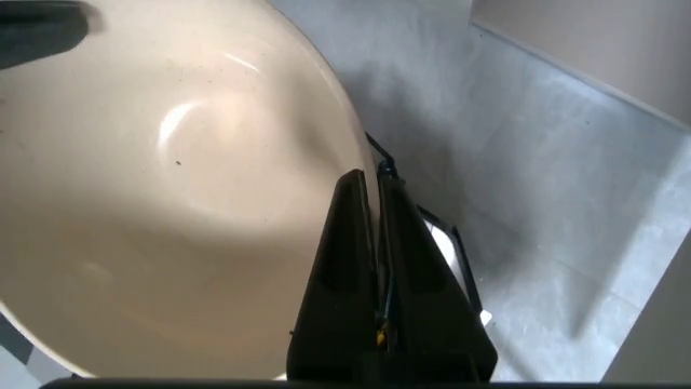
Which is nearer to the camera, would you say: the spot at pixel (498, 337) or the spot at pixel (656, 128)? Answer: The spot at pixel (656, 128).
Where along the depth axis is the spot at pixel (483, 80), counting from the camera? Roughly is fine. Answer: Approximately 0.59 meters.
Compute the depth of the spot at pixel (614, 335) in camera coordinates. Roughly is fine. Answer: Approximately 0.61 meters.
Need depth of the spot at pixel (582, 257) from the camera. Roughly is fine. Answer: Approximately 0.60 meters.
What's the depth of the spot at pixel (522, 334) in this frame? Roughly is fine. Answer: Approximately 0.65 meters.
